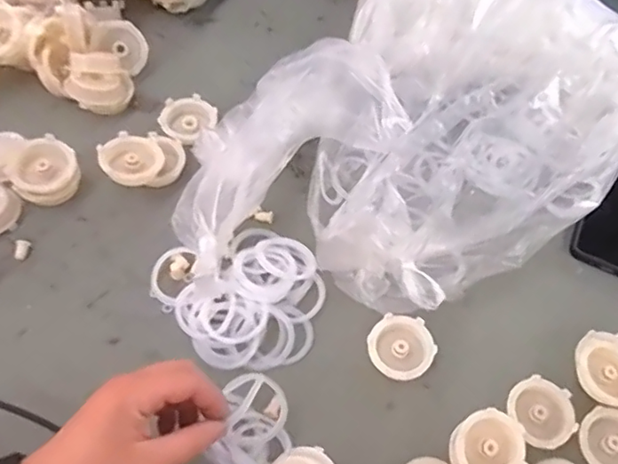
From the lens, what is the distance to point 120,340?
47.4 centimetres

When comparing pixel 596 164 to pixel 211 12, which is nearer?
pixel 596 164

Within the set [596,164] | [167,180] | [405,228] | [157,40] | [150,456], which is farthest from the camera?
[157,40]

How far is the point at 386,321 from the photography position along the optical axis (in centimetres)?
47.1

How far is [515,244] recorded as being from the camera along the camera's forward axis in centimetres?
49.2

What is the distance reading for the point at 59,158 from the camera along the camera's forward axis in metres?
0.53

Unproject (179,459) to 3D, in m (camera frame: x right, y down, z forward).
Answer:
(-0.079, 0.140, 0.350)

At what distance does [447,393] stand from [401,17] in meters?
0.38

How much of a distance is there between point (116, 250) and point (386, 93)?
0.904ft

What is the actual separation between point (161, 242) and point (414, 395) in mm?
257

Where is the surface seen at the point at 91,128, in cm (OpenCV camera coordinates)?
(-21.4, -10.2, 58.9)

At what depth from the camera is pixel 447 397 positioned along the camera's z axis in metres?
0.46

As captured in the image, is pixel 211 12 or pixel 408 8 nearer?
pixel 408 8

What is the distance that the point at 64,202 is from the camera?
1.768 ft

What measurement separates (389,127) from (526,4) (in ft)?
0.71

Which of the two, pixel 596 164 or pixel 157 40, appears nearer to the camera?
pixel 596 164

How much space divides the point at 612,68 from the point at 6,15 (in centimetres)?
58.8

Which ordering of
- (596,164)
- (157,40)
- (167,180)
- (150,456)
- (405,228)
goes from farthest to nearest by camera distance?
(157,40) > (167,180) > (596,164) > (405,228) > (150,456)

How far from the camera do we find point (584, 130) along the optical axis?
0.50 m

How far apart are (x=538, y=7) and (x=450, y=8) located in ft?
0.29

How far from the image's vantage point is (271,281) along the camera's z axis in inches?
19.28

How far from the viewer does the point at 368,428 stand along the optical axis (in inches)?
17.61

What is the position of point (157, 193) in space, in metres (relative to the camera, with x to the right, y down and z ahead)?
(-0.140, -0.036, 0.546)
